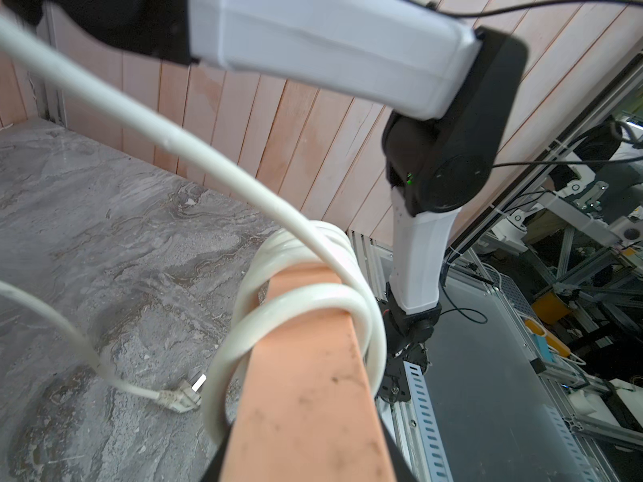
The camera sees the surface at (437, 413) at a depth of 18.3 inches.
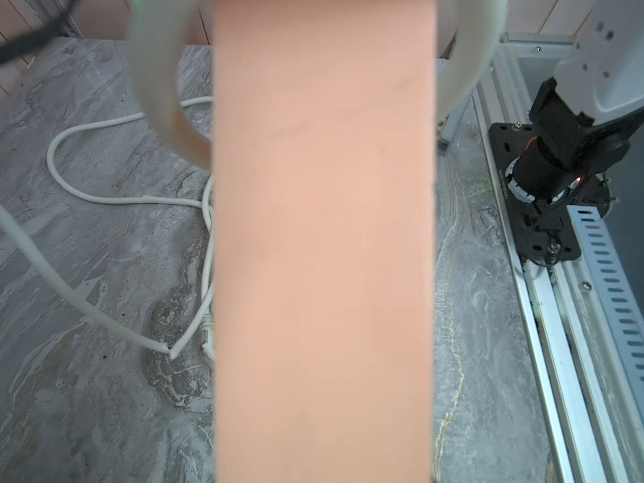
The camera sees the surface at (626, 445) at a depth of 11.1 inches.
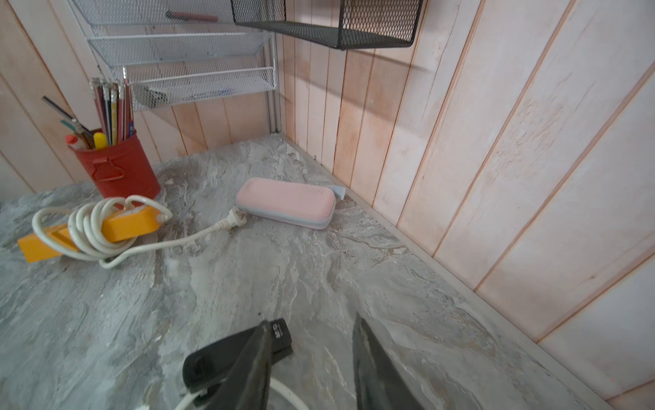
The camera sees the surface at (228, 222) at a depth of 14.9 inches.
